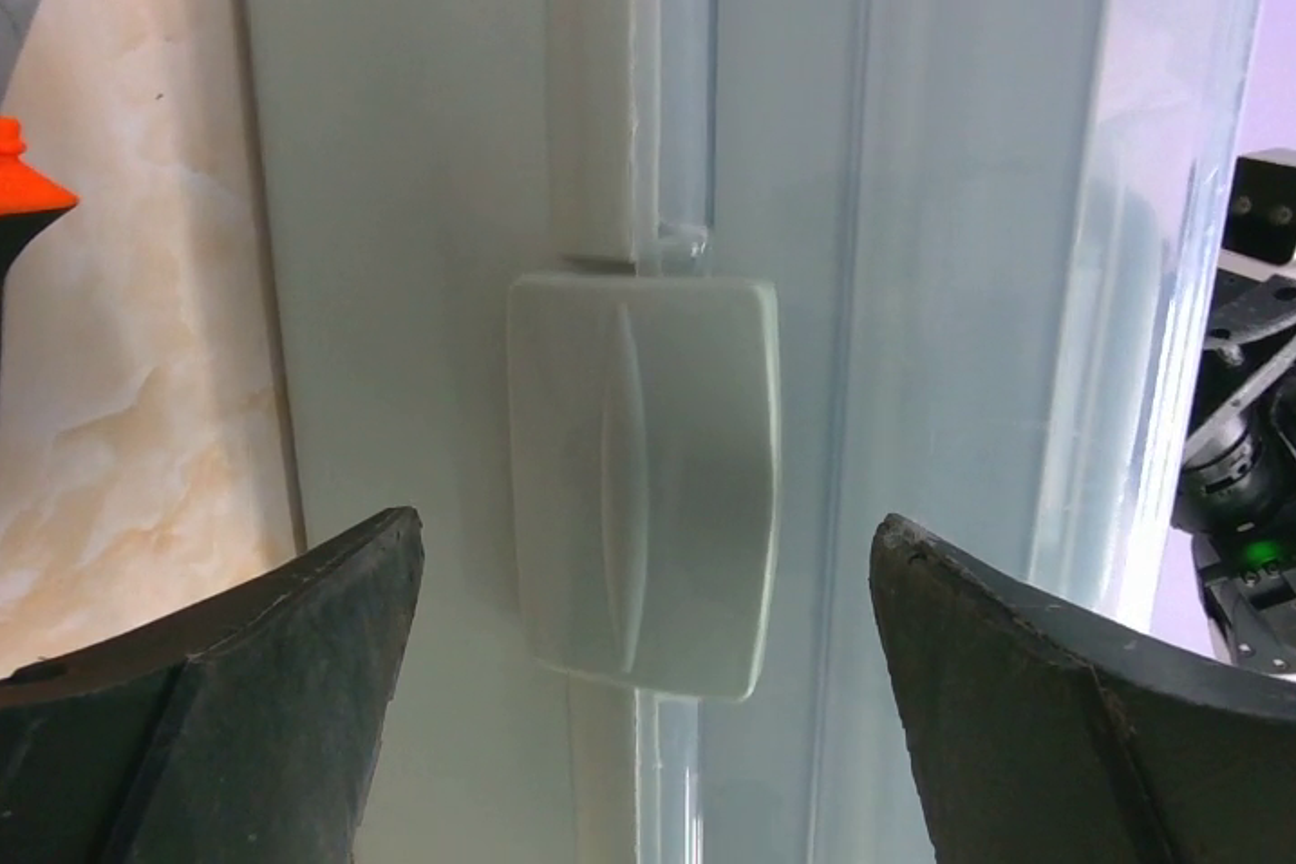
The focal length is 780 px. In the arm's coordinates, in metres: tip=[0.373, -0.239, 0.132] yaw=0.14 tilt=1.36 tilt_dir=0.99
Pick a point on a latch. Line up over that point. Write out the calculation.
Latch: at (642, 481)
Going straight down, the gripper lands at: (173, 504)
Gap right in the image ≈ 0.011 m
Gap up in the image ≈ 0.009 m
Image right, in the arm's axes = (cos(yaw), sin(yaw)) = (cos(0.14), sin(0.14)) = (0.990, 0.140)
Image up, in the arm's axes = (-sin(yaw), cos(yaw)) = (-0.140, 0.990)
Move = gap right × image right + gap up × image up = 0.011 × (0.990, 0.140) + 0.009 × (-0.140, 0.990) = (0.010, 0.010) m
Target = tip + move = (0.373, -0.239) + (0.010, 0.010) = (0.383, -0.229) m
Length of the move = √(0.010² + 0.010²) = 0.014 m
Lined up already (within 0.02 m)? 0.014 < 0.02, so yes
